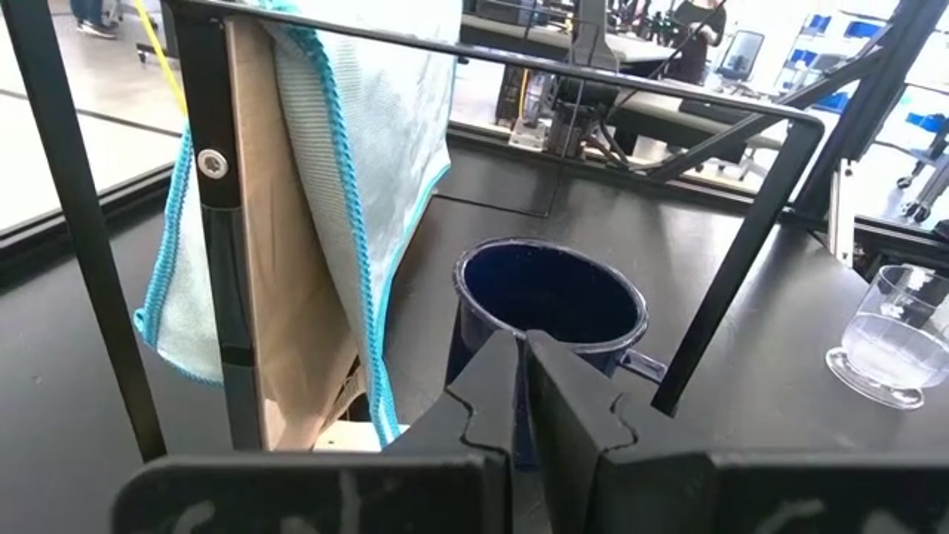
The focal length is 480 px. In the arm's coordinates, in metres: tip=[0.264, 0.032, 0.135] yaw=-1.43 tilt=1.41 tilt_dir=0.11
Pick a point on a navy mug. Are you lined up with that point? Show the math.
Navy mug: pixel (549, 303)
Where the gripper would land if it went straight down: below the image
Gap right in the image ≈ 0.049 m
Gap up in the image ≈ 0.164 m
Image right, in the arm's axes = (cos(yaw), sin(yaw)) = (cos(-1.43), sin(-1.43)) = (0.140, -0.990)
Image up, in the arm's axes = (-sin(yaw), cos(yaw)) = (0.990, 0.140)
Move = gap right × image right + gap up × image up = 0.049 × (0.140, -0.990) + 0.164 × (0.990, 0.140) = (0.169, -0.026) m
New position = tip + move = (0.264, 0.032) + (0.169, -0.026) = (0.433, 0.006) m
Distance to move = √(0.169² + (-0.026)²) = 0.171 m
Lined up (within 0.02 m)? 0.171 ≥ 0.02, so no
